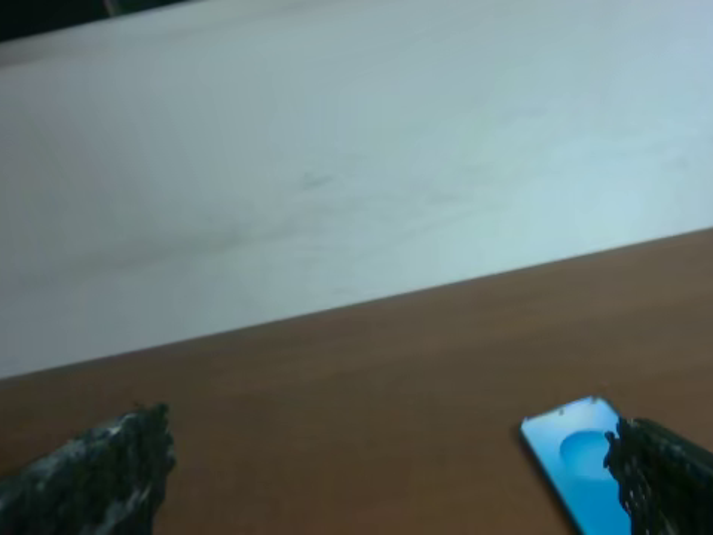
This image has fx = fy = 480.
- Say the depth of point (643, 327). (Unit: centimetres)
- Approximately 45.1 centimetres.
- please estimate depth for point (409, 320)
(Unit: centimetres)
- Roughly 57.7 centimetres from the viewpoint.
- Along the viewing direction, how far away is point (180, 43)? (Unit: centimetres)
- Depth: 52.9 centimetres.
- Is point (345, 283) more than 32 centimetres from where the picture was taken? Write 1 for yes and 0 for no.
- 1
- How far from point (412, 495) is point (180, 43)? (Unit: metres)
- The distance is about 0.498 metres.
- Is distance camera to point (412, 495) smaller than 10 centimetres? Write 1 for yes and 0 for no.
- 0
